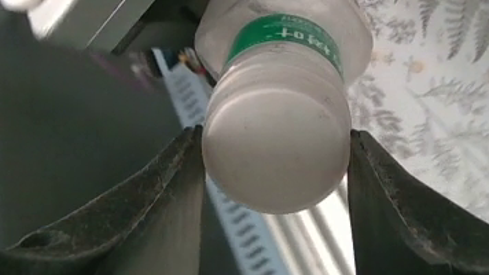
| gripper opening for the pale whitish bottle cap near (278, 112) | 0.04 m. |
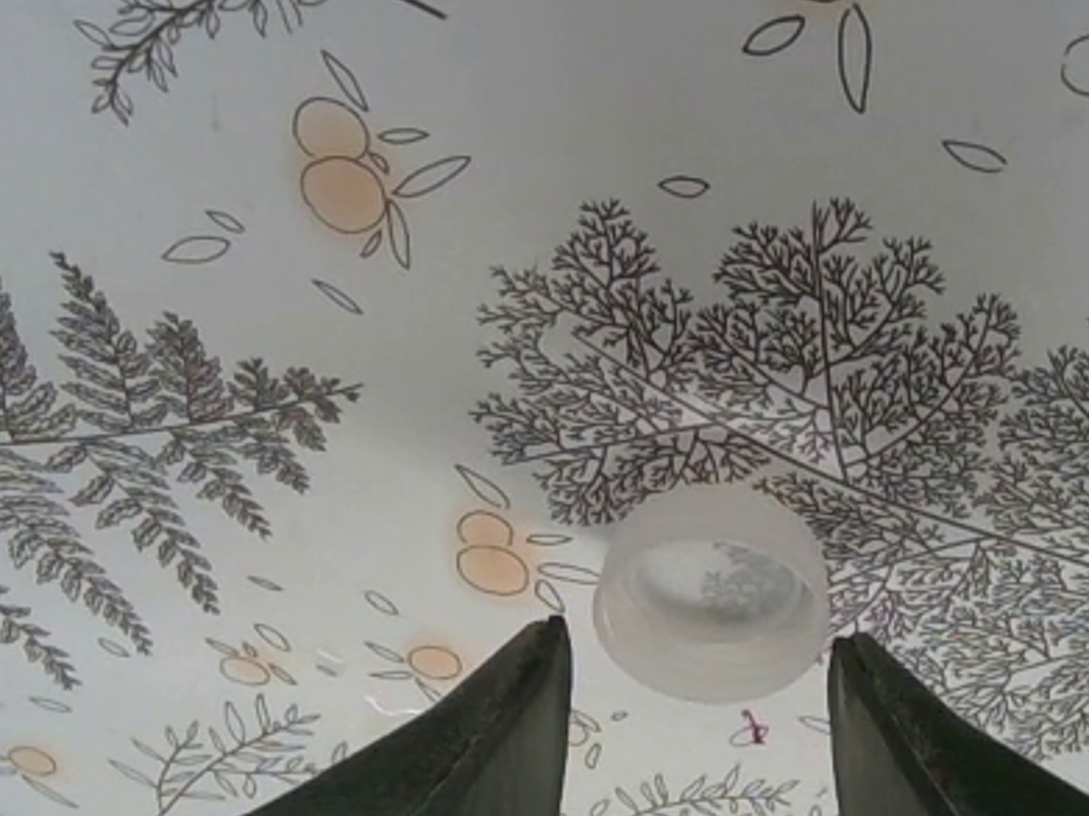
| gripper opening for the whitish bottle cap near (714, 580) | 0.03 m. |
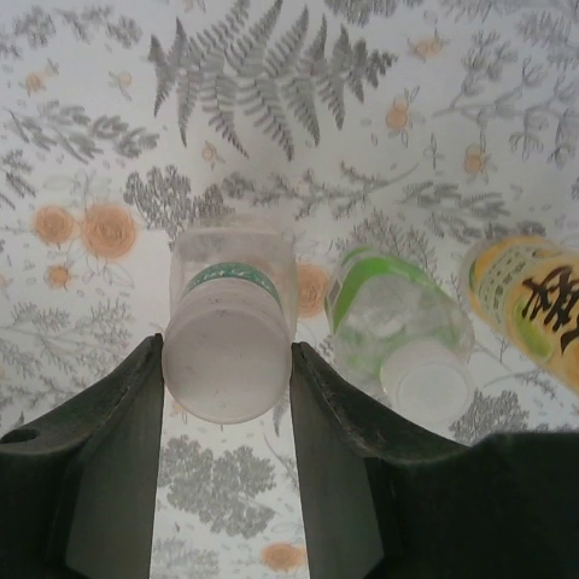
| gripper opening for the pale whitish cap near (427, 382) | 0.03 m. |
